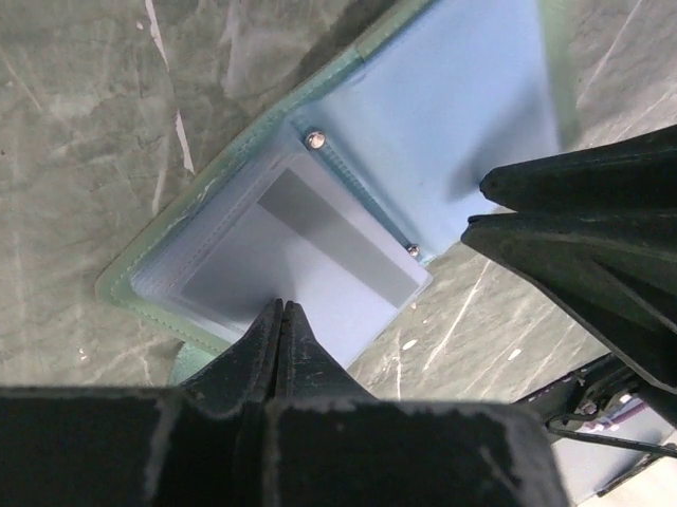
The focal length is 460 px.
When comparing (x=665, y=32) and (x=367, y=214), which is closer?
(x=367, y=214)

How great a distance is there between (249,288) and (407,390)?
0.502ft

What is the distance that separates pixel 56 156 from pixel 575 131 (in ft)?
0.637

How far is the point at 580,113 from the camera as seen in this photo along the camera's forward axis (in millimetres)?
194

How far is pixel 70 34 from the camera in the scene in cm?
9.4

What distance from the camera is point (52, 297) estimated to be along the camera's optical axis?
12.6 centimetres

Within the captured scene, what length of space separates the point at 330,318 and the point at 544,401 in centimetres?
29.6

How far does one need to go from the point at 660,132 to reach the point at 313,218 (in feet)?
0.338

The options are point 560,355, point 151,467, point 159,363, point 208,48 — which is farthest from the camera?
point 560,355

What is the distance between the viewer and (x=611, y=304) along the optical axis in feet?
0.494

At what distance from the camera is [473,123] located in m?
0.161

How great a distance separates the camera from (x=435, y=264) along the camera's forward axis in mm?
207

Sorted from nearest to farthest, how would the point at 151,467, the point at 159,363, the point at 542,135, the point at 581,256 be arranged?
1. the point at 151,467
2. the point at 581,256
3. the point at 159,363
4. the point at 542,135

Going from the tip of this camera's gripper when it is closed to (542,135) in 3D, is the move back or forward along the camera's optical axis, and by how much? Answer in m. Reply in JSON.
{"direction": "forward", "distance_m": 0.037}

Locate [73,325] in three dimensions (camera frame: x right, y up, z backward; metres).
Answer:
(-0.082, -0.023, -0.135)

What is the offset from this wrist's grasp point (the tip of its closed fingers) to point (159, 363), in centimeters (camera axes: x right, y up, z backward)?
(-4.8, -2.2, -1.3)

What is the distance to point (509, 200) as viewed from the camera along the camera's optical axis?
6.66 inches

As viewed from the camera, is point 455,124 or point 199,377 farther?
point 455,124

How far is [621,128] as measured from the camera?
0.215 m

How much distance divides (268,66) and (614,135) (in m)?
0.171

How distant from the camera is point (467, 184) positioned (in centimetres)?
17.6

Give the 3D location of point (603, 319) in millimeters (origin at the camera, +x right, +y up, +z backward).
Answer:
(85, -21, -152)

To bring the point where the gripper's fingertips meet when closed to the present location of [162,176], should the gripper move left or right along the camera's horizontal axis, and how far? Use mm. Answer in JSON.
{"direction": "left", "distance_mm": 31}

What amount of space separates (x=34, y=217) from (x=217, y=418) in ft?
0.332

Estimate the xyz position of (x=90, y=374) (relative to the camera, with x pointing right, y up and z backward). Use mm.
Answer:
(-85, -41, -149)

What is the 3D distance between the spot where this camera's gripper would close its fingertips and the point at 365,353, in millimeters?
85

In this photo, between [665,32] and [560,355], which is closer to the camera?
[665,32]
